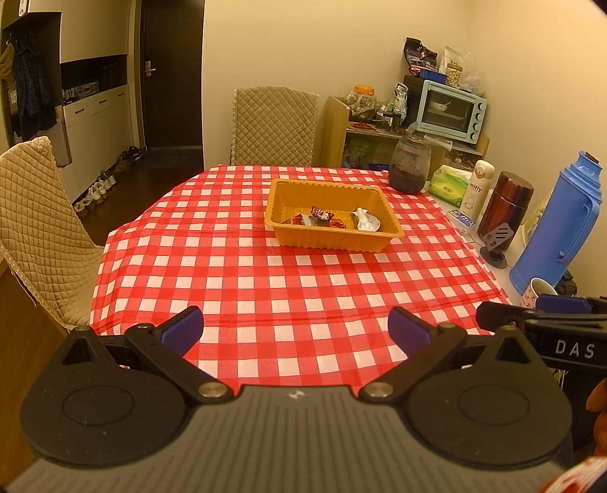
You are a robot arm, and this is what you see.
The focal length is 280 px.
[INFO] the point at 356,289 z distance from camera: 489 millimetres
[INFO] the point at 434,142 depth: 1308 millimetres
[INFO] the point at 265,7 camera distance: 1157 millimetres
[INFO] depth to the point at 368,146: 1667 millimetres
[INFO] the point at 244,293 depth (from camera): 461 millimetres
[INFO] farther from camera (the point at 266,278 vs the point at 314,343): the point at 266,278
